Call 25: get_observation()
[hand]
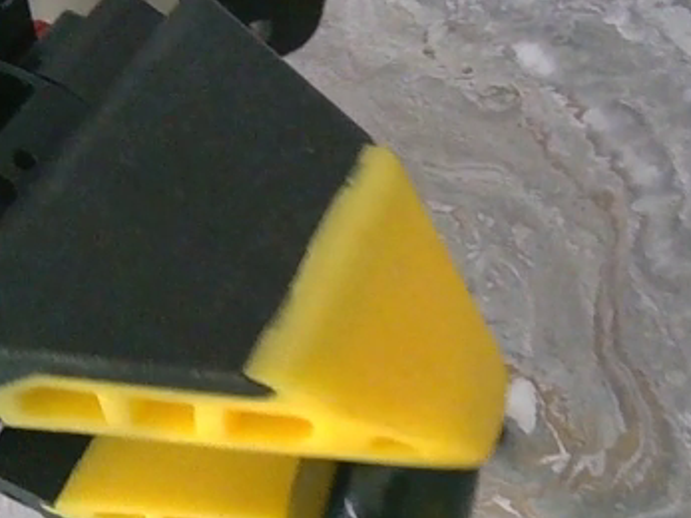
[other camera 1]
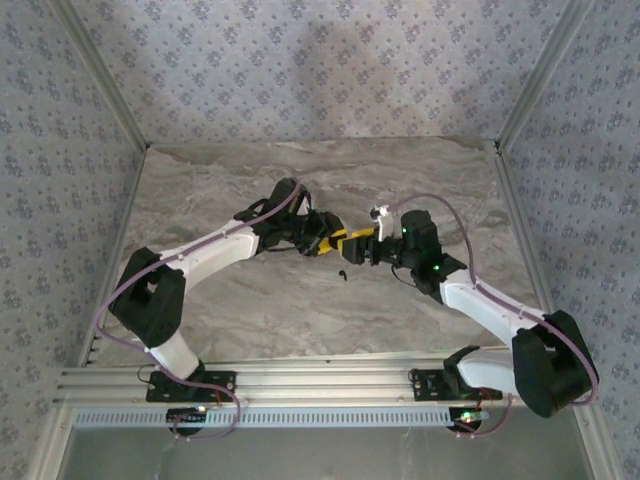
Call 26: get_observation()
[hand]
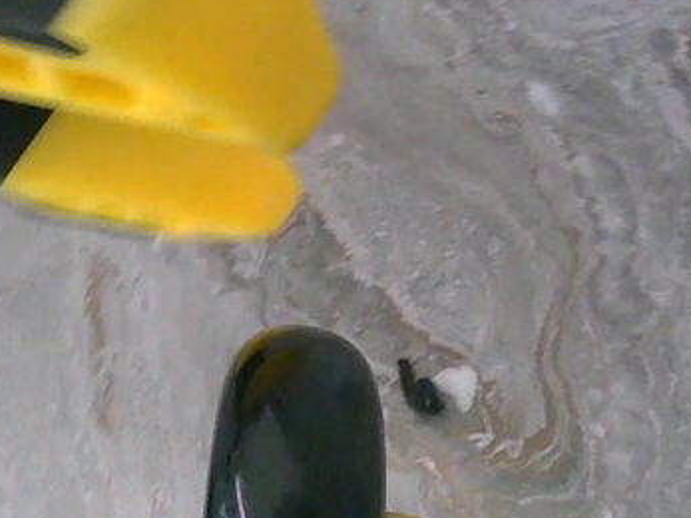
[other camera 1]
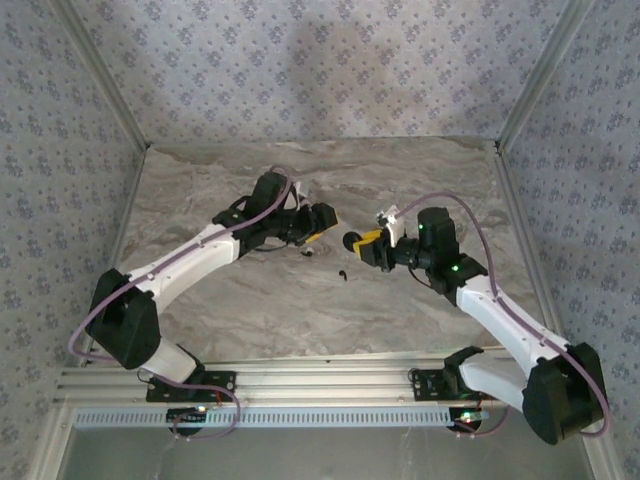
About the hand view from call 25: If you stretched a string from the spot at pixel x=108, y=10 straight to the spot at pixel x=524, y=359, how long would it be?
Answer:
around 0.223m
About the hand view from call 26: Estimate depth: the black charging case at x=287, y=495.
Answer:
around 0.077m
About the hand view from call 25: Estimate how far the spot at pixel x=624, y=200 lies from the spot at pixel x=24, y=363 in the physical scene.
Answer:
around 0.277m
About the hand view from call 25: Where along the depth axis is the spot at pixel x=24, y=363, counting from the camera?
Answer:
around 0.076m
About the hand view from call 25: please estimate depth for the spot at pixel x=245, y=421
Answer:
around 0.089m
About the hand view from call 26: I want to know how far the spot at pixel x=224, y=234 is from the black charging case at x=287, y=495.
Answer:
around 0.095m
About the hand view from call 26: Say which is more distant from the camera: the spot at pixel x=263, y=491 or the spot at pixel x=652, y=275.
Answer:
the spot at pixel x=652, y=275
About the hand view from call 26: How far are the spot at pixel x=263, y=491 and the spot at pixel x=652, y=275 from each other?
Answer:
around 0.294m
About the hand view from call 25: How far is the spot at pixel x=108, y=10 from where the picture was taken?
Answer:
around 0.107m
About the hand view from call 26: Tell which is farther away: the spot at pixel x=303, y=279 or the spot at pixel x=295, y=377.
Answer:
the spot at pixel x=303, y=279
